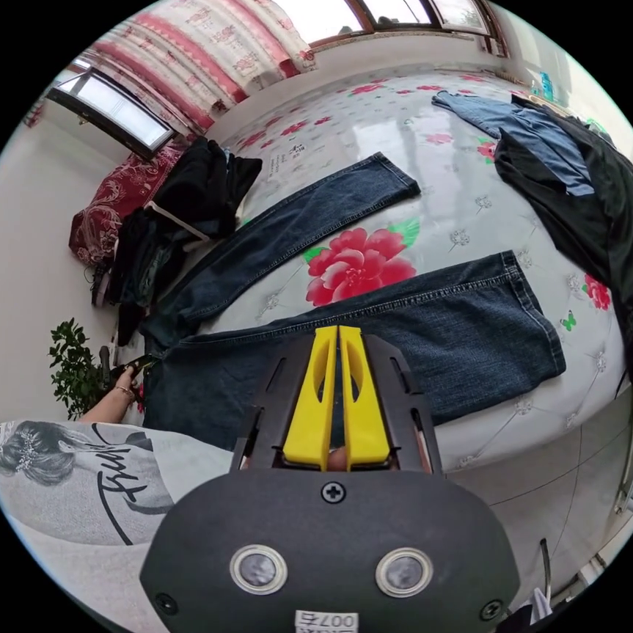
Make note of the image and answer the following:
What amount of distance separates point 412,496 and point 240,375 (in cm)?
39.0

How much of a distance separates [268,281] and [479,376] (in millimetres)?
411

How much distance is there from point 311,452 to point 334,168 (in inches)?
24.51

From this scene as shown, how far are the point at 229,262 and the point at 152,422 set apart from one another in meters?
0.529

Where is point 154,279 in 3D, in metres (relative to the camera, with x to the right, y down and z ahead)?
(-0.598, -0.148, 0.621)

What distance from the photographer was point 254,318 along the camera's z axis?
41.3 centimetres

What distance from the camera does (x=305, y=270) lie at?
393 mm

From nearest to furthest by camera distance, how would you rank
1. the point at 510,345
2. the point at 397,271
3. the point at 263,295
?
the point at 510,345
the point at 397,271
the point at 263,295

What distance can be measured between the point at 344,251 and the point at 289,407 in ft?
1.114

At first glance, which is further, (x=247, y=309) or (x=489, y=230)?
(x=247, y=309)

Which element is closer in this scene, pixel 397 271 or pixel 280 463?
pixel 280 463

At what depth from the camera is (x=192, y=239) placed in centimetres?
60.2

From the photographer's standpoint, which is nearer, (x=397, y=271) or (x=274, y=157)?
(x=397, y=271)

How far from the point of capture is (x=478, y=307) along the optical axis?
22.6cm

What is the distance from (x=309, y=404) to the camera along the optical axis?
0.239 ft

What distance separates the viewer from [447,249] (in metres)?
0.281

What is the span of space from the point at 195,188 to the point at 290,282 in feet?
1.291

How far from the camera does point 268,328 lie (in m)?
0.368

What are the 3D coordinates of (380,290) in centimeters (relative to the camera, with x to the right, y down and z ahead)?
(9.7, -4.0, 30.4)

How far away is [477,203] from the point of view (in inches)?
10.97

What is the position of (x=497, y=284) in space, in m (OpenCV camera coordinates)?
(0.261, -0.051, 0.226)

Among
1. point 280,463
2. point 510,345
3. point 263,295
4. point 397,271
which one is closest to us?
point 280,463

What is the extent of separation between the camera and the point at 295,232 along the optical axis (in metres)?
0.429
